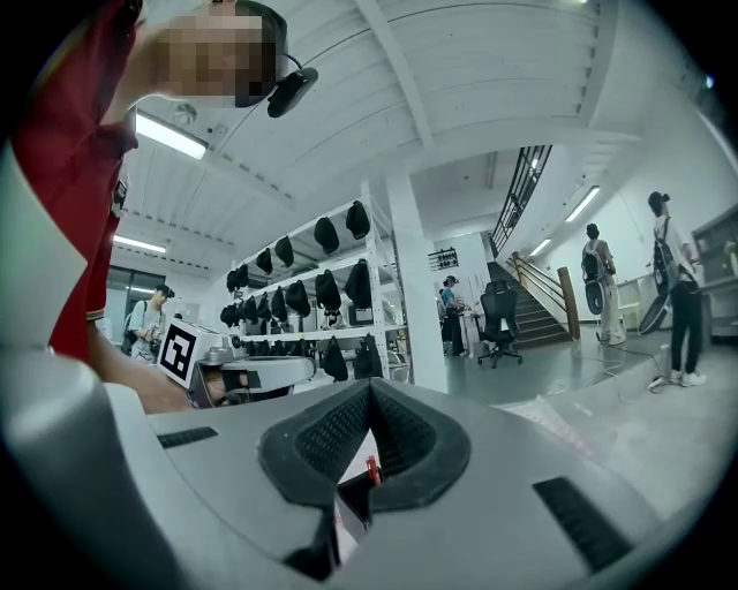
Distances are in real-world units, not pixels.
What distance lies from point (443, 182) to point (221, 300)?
7428 mm

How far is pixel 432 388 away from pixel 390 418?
1.348 metres

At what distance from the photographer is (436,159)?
4.939ft

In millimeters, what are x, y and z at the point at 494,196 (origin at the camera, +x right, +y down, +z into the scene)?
(4609, -3647, 5255)

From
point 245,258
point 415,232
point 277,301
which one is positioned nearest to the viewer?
point 277,301

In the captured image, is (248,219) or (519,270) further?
(519,270)

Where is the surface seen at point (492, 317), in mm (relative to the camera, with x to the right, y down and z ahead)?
(1634, 324, 2058)

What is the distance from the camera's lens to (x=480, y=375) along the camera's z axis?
1.855 metres

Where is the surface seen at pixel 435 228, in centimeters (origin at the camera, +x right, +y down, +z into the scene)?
(264.7, -268.0, 673.4)

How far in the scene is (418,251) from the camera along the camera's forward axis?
1374 millimetres

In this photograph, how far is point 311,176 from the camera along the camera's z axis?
1.865 meters

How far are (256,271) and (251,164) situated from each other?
4.175ft

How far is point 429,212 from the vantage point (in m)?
6.004

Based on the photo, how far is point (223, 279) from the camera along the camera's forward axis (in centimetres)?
394.2

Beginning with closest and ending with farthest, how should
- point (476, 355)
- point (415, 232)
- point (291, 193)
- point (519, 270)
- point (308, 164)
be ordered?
point (415, 232) < point (308, 164) < point (291, 193) < point (476, 355) < point (519, 270)

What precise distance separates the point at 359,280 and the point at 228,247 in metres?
3.609

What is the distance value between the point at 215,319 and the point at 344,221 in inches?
186.54

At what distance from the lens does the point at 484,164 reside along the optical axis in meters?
4.097

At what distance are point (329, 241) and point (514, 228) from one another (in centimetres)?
497.5

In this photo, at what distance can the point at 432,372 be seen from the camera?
46.89 inches

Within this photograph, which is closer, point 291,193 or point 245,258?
point 291,193

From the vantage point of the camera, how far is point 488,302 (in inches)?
81.25

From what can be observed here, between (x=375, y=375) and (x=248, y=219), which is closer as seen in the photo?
(x=375, y=375)
